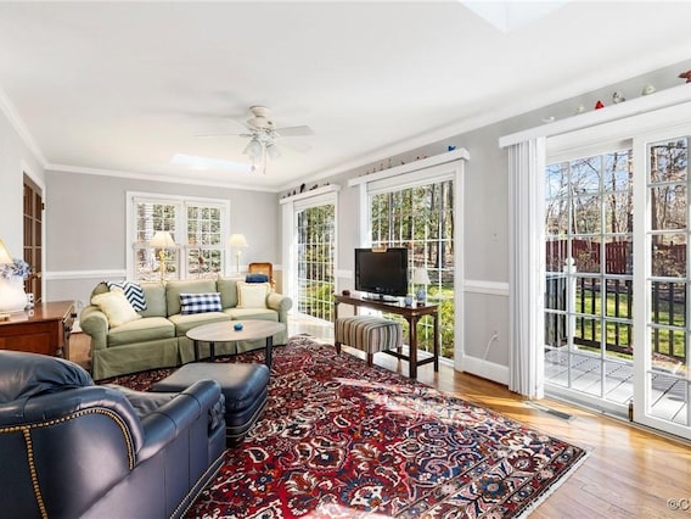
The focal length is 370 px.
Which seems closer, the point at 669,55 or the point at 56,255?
the point at 669,55

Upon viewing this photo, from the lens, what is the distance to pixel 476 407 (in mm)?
2890

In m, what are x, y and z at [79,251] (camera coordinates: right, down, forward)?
(-4.12, -0.12, 5.85)

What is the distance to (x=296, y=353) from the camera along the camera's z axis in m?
4.36

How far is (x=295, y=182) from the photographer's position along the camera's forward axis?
6.79 metres

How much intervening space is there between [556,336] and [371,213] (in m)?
2.75

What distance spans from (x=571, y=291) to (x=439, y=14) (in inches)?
93.5

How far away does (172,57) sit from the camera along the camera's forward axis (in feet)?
8.26

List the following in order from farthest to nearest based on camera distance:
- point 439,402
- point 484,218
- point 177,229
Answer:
point 177,229 > point 484,218 > point 439,402

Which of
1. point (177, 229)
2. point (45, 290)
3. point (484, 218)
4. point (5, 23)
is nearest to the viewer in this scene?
point (5, 23)

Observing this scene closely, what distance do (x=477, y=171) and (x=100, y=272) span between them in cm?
585

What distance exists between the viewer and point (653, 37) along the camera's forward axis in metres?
2.24

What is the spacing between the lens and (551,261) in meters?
3.24

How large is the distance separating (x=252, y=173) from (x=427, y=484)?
17.7 ft

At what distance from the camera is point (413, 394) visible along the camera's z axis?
316 cm

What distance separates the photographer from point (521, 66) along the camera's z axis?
261 cm

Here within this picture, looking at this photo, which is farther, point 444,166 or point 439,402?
point 444,166

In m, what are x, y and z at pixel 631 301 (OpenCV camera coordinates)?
(2.14, 0.31, 2.71)

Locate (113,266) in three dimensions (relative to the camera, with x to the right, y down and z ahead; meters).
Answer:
(-3.76, 0.11, 6.11)

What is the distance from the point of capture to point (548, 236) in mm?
3260

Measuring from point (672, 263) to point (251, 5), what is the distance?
3.12 meters

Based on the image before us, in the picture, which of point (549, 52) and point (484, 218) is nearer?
point (549, 52)

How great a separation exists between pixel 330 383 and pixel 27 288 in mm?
4169
